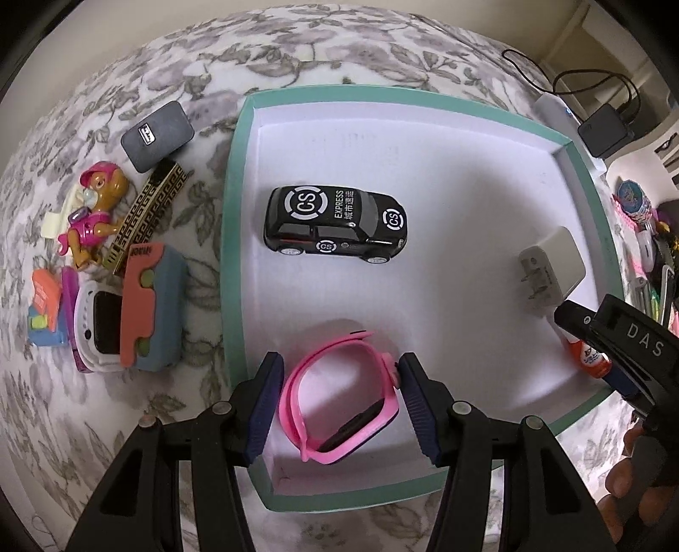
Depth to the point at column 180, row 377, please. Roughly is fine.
It's roughly 12 centimetres from the lens.
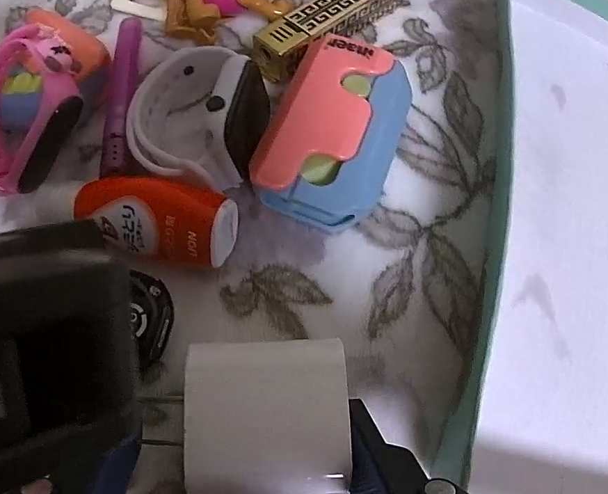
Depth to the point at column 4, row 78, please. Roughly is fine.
It's roughly 13 centimetres from the lens.
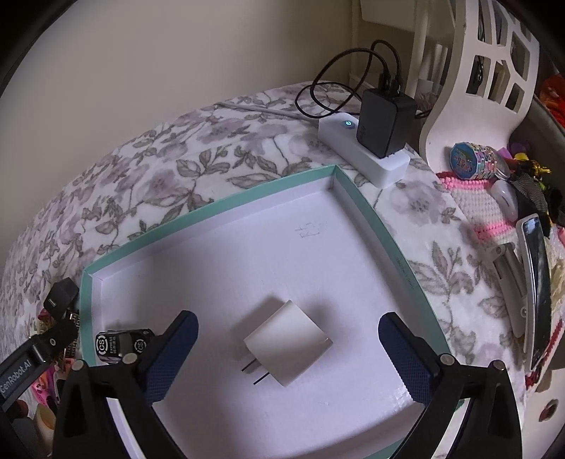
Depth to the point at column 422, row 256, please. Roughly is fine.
It's roughly 17 centimetres from the lens.
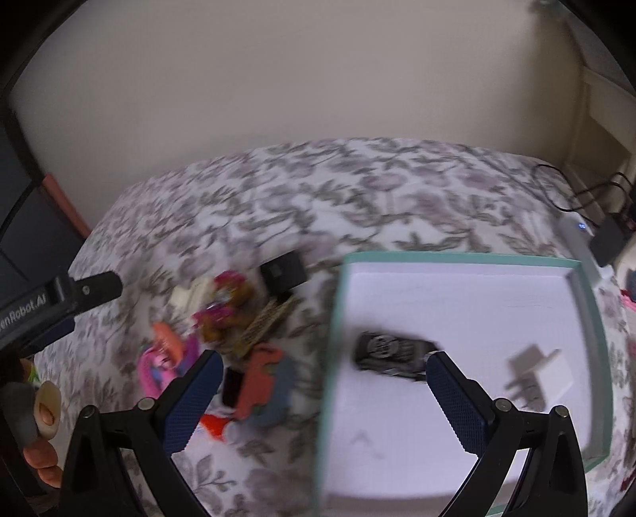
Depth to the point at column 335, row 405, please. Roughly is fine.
It's roughly 17 centimetres from the lens.
